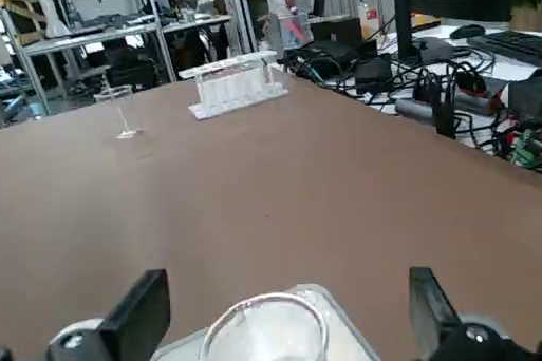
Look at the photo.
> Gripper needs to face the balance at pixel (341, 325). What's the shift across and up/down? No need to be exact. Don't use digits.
Three centimetres right, then nine centimetres down
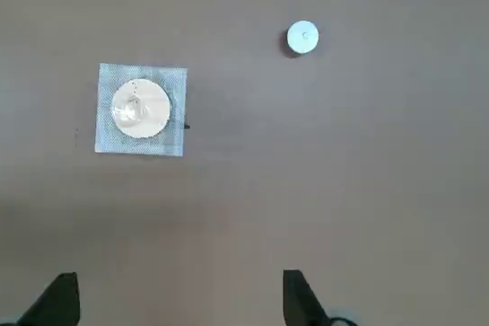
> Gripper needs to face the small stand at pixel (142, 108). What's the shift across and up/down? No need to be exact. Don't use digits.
Eight centimetres left, then eight centimetres up
